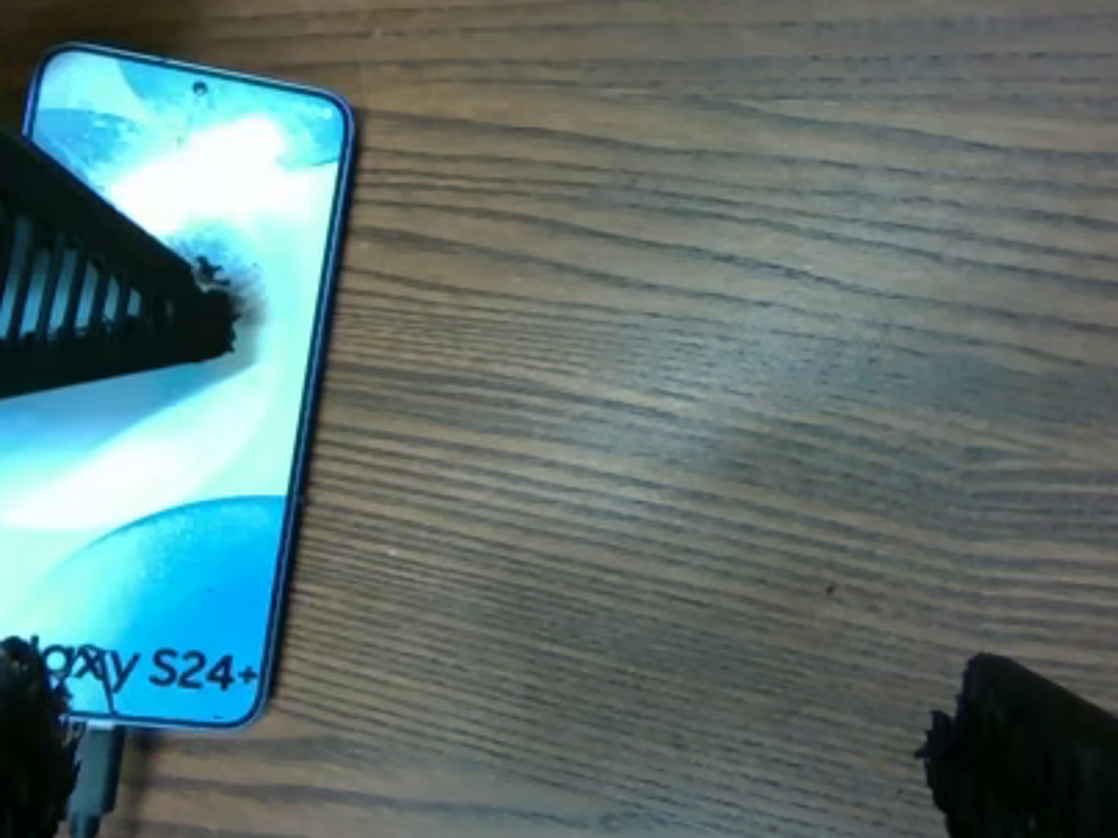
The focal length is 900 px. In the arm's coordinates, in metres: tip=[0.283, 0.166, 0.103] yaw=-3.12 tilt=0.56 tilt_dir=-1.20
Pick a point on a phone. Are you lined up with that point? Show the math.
Phone: pixel (134, 471)
Where the gripper would land: (630, 565)
Error right in the picture ≈ -0.119 m
Error up in the picture ≈ 0.021 m
Picture right, in the arm's axes = (cos(yaw), sin(yaw)) = (cos(-3.12), sin(-3.12)) = (-1.000, -0.022)
Picture up, in the arm's axes = (-sin(yaw), cos(yaw)) = (0.022, -1.000)
Move = error right × picture right + error up × picture up = -0.119 × (-1.000, -0.022) + 0.021 × (0.022, -1.000) = (0.119, -0.018) m
New position = tip + move = (0.283, 0.166) + (0.119, -0.018) = (0.402, 0.148) m
Length of the move = √(0.119² + (-0.018)²) = 0.120 m
Lined up (within 0.02 m)? 0.120 ≥ 0.02, so no
